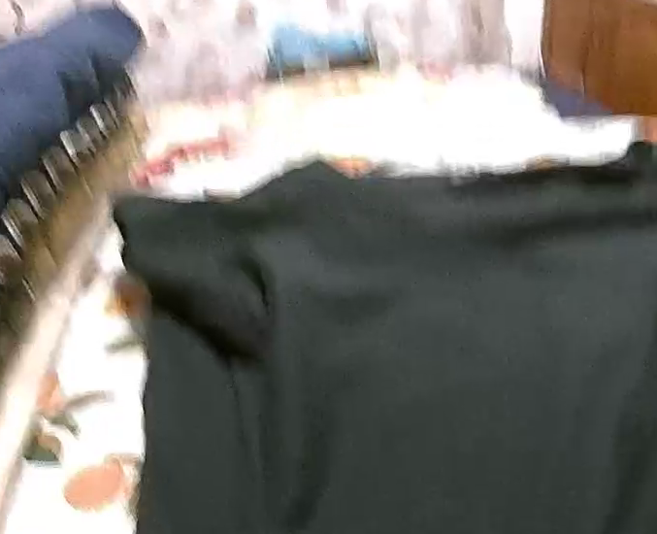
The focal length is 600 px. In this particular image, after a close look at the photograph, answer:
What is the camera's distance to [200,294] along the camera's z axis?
0.21 metres

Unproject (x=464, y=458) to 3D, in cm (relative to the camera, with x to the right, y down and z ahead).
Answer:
(3.7, 5.2, 15.5)

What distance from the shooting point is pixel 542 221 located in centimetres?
26.1

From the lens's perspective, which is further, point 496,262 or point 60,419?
point 496,262

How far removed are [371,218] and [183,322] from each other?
0.284 ft

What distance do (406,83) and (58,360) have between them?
124.8 cm

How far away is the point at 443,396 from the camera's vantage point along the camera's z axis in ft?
0.57

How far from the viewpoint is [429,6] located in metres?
1.91

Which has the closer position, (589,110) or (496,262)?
(496,262)

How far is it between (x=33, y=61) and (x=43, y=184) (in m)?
0.07

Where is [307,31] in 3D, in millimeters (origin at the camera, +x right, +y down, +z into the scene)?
(-85, -787, 1891)

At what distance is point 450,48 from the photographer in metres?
2.01

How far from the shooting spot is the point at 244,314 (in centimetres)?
20.1

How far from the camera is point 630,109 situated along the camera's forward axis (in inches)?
65.11

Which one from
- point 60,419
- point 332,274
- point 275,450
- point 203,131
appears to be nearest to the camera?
point 275,450

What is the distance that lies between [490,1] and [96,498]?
84.38 inches

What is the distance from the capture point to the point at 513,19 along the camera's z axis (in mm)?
2003

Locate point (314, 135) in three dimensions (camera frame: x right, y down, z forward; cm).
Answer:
(-2.8, -24.4, 109.3)

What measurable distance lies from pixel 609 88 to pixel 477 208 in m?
1.77

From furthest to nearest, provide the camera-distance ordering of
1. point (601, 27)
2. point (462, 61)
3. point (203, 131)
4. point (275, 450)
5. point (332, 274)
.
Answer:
1. point (462, 61)
2. point (601, 27)
3. point (203, 131)
4. point (332, 274)
5. point (275, 450)

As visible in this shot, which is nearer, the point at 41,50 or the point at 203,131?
the point at 41,50

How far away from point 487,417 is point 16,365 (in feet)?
0.51

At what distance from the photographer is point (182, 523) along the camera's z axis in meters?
0.14
